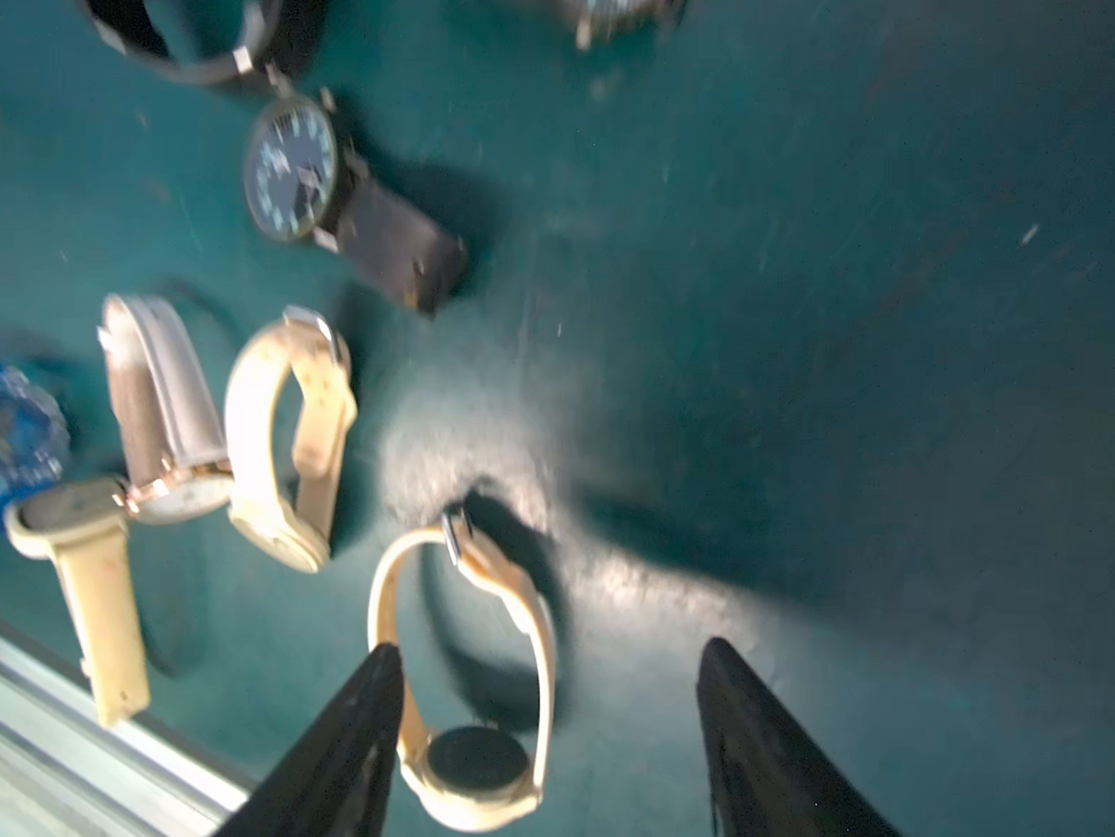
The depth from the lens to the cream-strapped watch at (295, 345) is 0.134 metres.
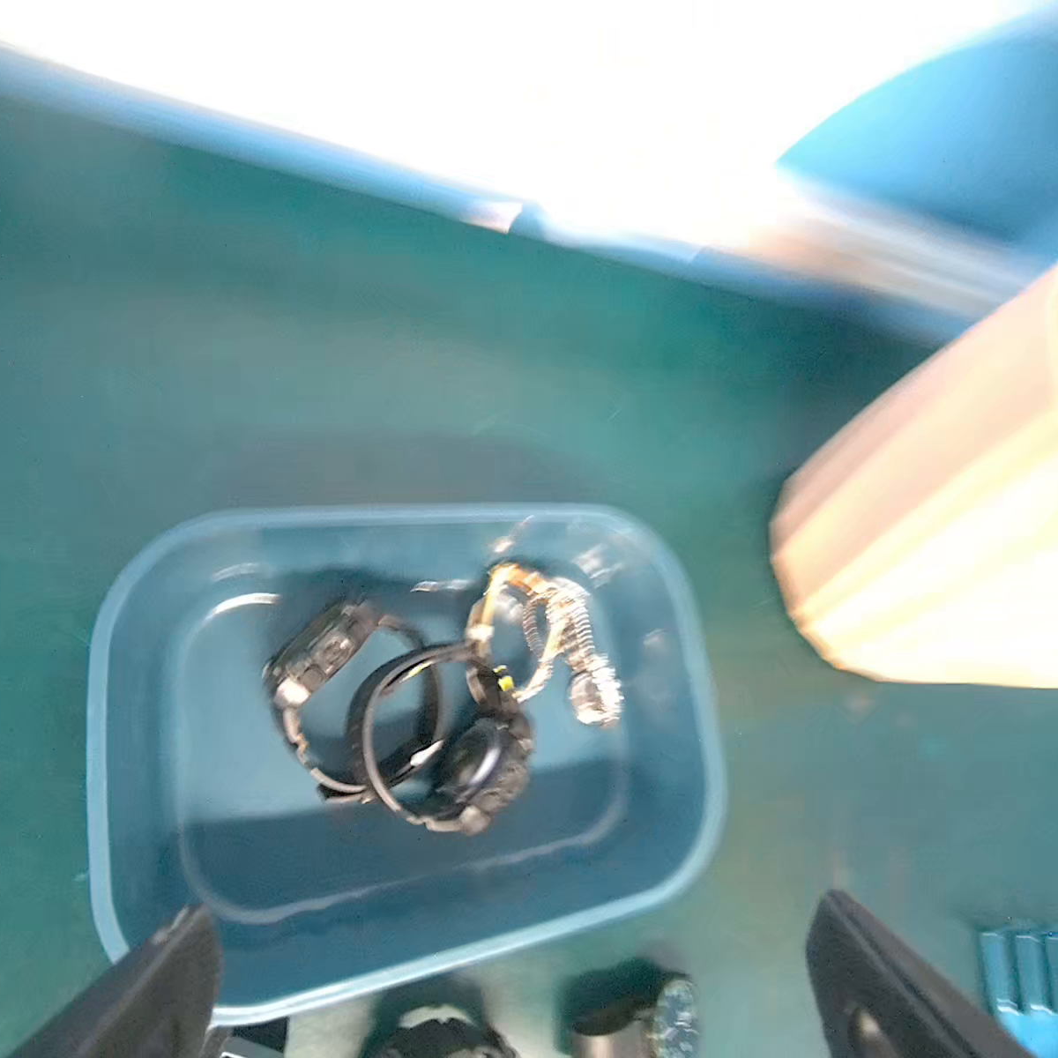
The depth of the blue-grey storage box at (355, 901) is 0.259 metres.
